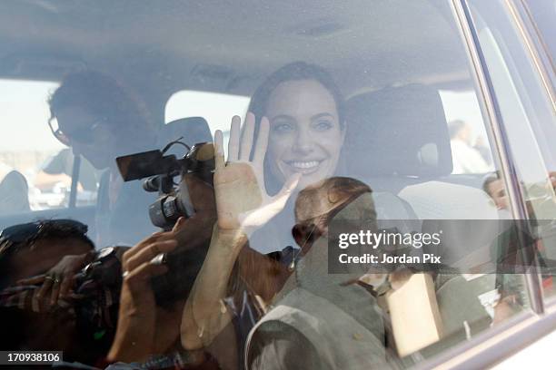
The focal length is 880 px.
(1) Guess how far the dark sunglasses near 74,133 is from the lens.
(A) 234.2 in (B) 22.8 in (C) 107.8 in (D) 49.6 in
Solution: C
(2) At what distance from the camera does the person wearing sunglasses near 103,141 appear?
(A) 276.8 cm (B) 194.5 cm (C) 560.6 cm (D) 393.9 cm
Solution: A
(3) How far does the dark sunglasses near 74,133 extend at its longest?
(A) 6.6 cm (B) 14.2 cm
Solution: B
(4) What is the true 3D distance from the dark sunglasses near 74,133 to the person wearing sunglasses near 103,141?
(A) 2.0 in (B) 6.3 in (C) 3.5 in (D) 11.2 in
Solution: C
